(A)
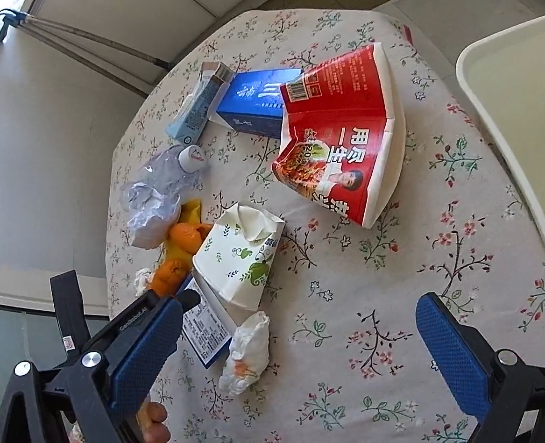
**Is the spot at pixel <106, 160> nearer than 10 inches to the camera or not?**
nope

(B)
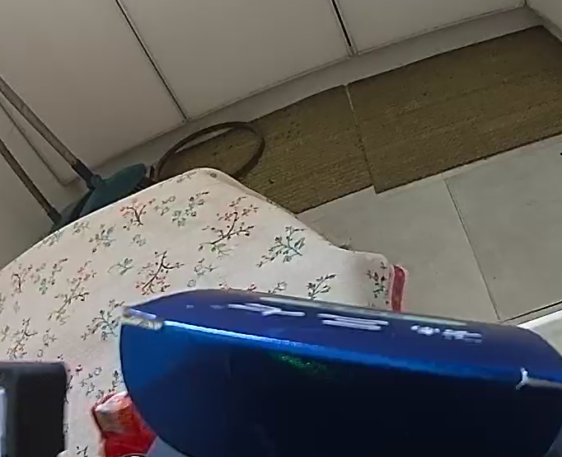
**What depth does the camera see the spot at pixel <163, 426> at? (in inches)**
Maybe 2.8 inches.

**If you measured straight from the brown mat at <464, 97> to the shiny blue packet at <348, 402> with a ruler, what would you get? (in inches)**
roughly 38.4 inches

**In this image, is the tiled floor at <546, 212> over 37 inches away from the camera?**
nope

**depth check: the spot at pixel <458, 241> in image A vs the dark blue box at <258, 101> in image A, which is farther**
The dark blue box at <258, 101> in image A is the farther one.

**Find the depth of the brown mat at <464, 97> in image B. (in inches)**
Roughly 36.5 inches from the viewpoint.

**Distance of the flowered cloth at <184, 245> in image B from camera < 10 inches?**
nope

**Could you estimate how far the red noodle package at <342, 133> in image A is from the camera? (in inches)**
Looks like 8.4 inches.

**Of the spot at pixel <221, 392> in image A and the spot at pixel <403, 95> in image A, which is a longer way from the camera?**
The farther one is the spot at pixel <221, 392> in image A.

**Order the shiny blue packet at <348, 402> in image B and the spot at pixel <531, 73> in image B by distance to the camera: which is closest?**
The shiny blue packet at <348, 402> in image B, it seems.

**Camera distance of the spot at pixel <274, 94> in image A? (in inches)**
That's 10.0 inches.

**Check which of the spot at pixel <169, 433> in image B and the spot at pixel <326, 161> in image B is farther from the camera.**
The spot at pixel <326, 161> in image B lies farther out.

